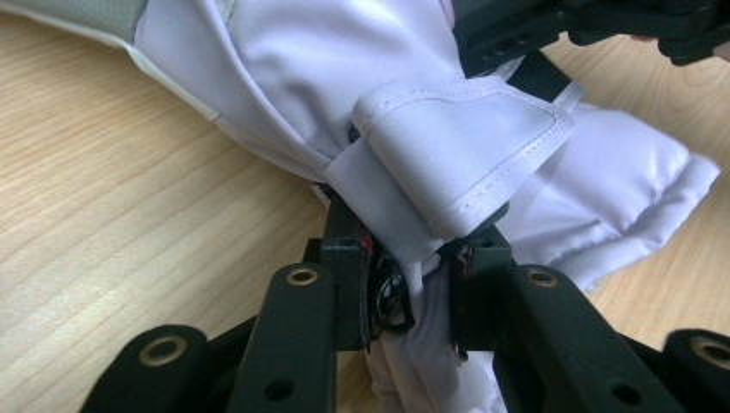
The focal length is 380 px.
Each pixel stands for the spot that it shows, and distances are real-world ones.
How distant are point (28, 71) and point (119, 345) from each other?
0.10 metres

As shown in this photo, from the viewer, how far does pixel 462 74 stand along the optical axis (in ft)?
0.31

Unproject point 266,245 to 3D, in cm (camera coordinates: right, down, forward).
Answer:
(-3.3, 1.3, 12.4)

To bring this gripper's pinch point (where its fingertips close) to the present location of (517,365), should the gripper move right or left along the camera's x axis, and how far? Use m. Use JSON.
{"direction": "right", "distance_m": 0.019}

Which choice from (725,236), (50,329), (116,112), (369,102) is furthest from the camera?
(725,236)

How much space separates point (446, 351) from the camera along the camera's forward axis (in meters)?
0.09

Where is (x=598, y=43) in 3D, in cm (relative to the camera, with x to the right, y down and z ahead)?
(13.1, -9.2, 20.8)

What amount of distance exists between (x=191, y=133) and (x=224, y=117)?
44mm

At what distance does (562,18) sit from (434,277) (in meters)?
0.07

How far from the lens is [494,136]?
78mm

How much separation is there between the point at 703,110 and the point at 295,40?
24.2 centimetres

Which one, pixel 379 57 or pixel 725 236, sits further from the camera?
pixel 725 236

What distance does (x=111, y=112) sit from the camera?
5.01 inches

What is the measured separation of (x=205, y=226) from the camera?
12.1cm

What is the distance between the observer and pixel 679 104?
207 millimetres

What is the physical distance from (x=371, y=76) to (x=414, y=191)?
0.103 feet

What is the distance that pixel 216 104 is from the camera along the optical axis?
9.5 cm

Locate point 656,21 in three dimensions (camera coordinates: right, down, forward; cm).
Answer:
(6.5, -4.2, 8.3)

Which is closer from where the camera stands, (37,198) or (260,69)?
(260,69)

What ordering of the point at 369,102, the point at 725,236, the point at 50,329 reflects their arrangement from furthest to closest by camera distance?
the point at 725,236
the point at 50,329
the point at 369,102

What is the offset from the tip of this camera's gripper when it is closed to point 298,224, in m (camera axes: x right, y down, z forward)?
(-0.033, -0.001, 0.016)

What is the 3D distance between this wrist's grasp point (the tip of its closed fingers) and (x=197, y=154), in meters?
0.07

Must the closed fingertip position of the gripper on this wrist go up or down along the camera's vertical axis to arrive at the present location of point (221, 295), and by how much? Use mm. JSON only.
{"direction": "down", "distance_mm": 20}

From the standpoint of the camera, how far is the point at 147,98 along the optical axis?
0.434ft

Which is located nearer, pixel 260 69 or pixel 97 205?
pixel 260 69

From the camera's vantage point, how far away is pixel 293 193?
133mm

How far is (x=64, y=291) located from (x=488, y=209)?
0.12 metres
